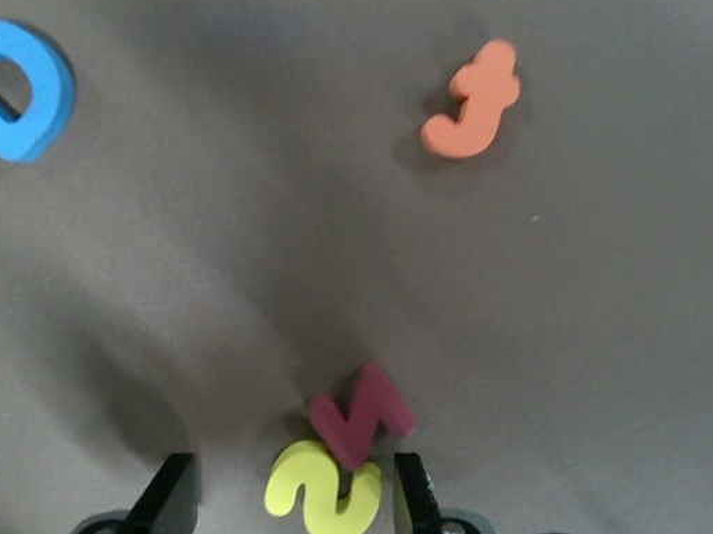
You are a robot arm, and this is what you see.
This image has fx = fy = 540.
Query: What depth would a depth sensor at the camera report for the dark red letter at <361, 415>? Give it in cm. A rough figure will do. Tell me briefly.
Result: Depth: 15 cm.
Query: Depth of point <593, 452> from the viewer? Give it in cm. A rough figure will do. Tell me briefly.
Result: 16 cm from the camera.
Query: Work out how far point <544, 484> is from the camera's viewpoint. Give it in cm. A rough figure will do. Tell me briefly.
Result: Its depth is about 16 cm.
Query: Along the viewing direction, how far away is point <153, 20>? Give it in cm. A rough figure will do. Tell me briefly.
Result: 14 cm or so.
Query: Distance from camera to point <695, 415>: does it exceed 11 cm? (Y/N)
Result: Y
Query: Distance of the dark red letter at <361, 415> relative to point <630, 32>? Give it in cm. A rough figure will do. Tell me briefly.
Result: I'd say 13 cm.
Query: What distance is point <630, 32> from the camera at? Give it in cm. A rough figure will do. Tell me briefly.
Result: Looks like 15 cm.
